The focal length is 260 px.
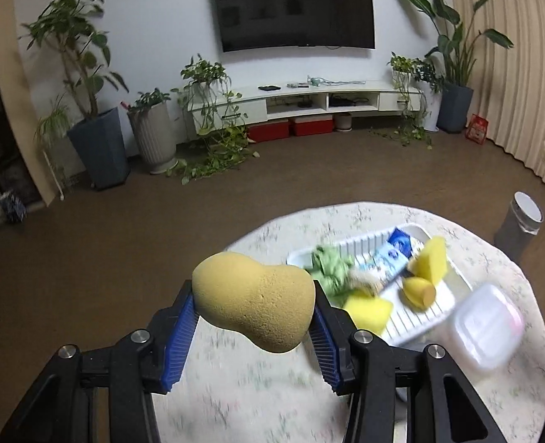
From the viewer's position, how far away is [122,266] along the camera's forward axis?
1054mm

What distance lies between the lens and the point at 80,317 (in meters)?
0.83

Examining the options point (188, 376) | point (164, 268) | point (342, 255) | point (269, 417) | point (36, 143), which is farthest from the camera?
point (36, 143)

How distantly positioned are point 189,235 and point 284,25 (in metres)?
1.68

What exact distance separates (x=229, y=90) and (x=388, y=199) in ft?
4.09

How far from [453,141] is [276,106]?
5.738 ft

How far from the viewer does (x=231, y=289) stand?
87 millimetres

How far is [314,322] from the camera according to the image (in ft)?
0.29

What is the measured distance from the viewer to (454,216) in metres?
1.18

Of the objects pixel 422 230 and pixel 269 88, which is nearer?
pixel 422 230

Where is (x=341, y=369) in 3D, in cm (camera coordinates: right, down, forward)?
(2.0, 4.0, 6.0)

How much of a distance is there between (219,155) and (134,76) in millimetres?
910

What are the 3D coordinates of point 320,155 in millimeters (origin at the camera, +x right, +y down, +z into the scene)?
(340, -456, 1730)

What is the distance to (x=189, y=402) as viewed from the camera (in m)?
0.25

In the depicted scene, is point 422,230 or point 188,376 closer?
point 188,376

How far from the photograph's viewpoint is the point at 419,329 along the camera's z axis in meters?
0.27

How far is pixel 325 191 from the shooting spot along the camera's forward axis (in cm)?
140.0

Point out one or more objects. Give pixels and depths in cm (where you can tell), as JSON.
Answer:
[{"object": "translucent plastic box", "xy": [486, 328]}, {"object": "green cloth", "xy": [330, 266], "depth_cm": 34.0}, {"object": "grey bin", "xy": [519, 222]}, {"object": "tan peanut-shaped sponge", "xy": [254, 299], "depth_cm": 8.5}, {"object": "white slatted tray", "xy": [419, 318], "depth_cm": 31.6}, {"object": "round table", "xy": [236, 414], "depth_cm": 23.7}]
